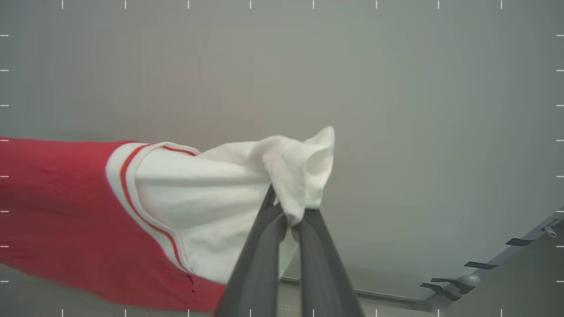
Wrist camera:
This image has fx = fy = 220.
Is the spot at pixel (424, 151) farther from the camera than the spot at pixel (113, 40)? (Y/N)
Y

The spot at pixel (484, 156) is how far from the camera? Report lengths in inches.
The scene depth at the spot at pixel (484, 156) is 11.8 inches.

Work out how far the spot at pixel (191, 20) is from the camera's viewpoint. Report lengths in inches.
The depth of the spot at pixel (191, 20) is 8.7 inches.

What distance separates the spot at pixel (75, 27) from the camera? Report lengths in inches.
Along the camera's viewing axis, the spot at pixel (75, 27) is 9.1 inches out.

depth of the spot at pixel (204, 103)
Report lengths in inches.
The distance between the lens and the spot at pixel (204, 103) is 11.0 inches.

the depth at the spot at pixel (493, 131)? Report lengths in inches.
Looking through the camera, the spot at pixel (493, 131) is about 10.9 inches away.

